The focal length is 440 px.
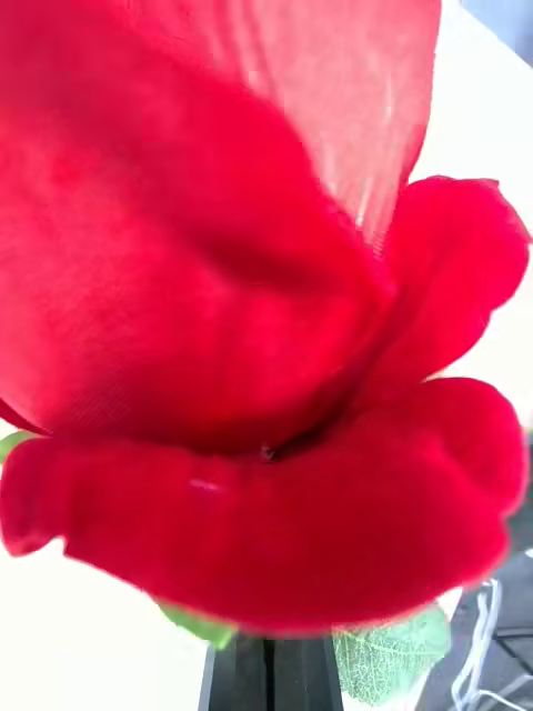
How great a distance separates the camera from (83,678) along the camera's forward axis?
1.020 ft

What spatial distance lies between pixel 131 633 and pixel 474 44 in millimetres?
505

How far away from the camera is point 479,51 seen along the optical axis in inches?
12.74

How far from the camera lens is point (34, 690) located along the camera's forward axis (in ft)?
0.984

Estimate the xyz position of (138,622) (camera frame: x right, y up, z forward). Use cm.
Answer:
(-9.1, -19.7, 32.0)

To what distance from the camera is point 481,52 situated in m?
0.325

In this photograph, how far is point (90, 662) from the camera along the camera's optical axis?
0.313 metres

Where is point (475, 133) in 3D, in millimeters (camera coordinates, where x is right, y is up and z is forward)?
(171, 177, 343)

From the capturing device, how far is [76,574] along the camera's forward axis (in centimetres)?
28.9

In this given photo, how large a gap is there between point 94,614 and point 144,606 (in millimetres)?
34

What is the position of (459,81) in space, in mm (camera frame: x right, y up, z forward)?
(148, 206, 323)

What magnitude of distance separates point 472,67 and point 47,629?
0.505 m

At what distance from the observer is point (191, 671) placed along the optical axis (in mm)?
350

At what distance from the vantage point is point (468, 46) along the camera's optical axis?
31.8 cm

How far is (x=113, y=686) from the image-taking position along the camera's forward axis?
0.319 meters
